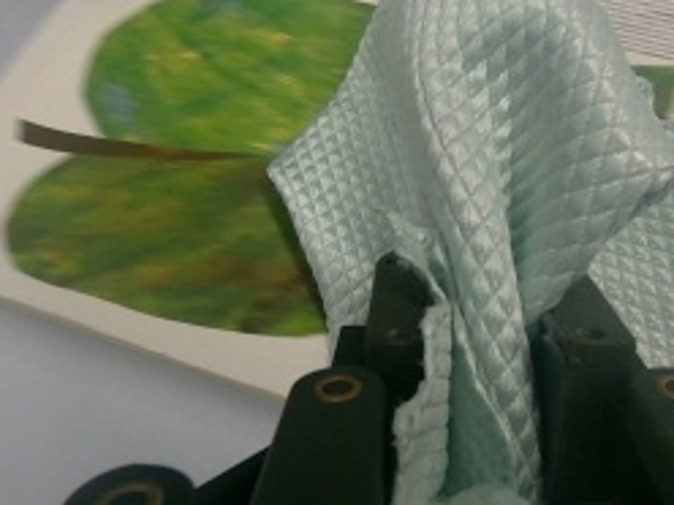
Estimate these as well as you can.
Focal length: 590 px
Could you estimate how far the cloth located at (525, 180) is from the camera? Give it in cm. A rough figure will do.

Around 8cm.

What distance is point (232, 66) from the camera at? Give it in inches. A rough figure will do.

The depth is 6in.

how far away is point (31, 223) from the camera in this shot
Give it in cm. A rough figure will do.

Roughly 13cm.

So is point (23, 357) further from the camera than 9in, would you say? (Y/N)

N.

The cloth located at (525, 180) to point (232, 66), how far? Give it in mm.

Straight line: 87mm.

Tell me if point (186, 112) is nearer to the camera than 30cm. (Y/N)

Y.

